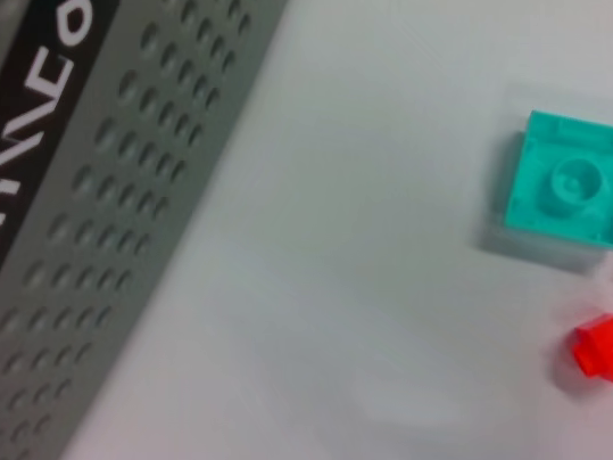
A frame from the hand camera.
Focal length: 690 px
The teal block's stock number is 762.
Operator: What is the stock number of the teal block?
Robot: The teal block's stock number is 762.
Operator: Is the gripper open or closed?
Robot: I can't tell, because only one grey dimpled part, possibly a gripper finger, is in view.
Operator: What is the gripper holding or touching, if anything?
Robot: No object can be seen being held or touched in this view.
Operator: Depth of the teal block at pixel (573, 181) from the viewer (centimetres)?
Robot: 19.0
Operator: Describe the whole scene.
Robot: A grey dimpled part with a black strip and white lettering runs diagonally across the left side, over a plain pale surface. On the right are a teal square block with a round feature in its middle and, below it, a small bright red object cut off by the edge of the photo.
